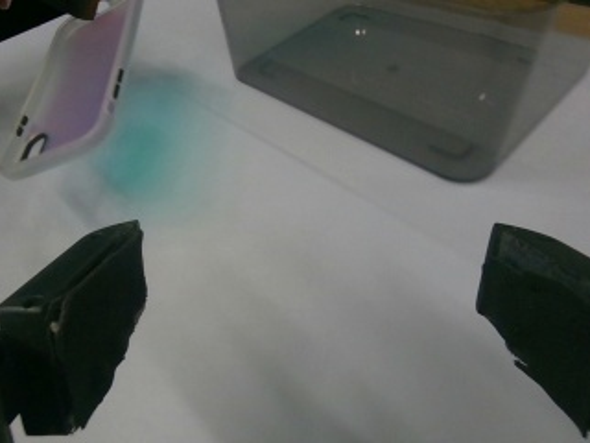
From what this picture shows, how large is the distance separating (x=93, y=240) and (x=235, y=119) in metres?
0.24

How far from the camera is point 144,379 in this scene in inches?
7.19

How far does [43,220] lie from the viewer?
0.836 feet

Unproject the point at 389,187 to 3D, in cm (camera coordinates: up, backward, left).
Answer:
(2.0, -24.3, -5.6)

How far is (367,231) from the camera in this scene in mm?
224

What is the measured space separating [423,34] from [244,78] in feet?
0.53

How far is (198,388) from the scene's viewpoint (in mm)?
178

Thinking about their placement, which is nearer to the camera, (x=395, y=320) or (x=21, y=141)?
(x=395, y=320)

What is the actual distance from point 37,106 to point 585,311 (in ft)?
0.96

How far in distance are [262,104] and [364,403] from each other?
8.92 inches

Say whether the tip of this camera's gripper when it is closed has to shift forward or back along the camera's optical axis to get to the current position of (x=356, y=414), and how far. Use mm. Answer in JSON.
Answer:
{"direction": "forward", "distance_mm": 54}

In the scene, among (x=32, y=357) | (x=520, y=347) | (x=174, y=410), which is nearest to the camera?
(x=32, y=357)

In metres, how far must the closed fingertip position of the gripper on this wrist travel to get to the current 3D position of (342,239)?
0.11

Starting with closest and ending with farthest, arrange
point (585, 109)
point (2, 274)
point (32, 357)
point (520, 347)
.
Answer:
point (32, 357), point (520, 347), point (2, 274), point (585, 109)

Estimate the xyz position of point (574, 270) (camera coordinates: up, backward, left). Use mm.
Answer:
(-9, -72, -49)

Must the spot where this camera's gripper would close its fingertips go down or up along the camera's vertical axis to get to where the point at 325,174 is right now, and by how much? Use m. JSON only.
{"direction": "up", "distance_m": 0.036}

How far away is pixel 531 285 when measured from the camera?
0.08 metres

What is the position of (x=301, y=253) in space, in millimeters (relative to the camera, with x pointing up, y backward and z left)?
(-18, -219, -3)

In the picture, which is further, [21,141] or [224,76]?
[224,76]

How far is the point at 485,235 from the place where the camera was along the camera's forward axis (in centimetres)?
21.5

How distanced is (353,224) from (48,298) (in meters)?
0.18

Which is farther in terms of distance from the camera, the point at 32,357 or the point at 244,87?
the point at 244,87

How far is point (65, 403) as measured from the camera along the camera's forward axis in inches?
2.43

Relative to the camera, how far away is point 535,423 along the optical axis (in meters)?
0.16

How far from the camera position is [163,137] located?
29.9cm

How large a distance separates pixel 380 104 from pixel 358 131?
4.0 centimetres

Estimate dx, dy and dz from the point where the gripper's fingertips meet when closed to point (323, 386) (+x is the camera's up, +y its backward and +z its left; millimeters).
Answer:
(-65, -62, -10)
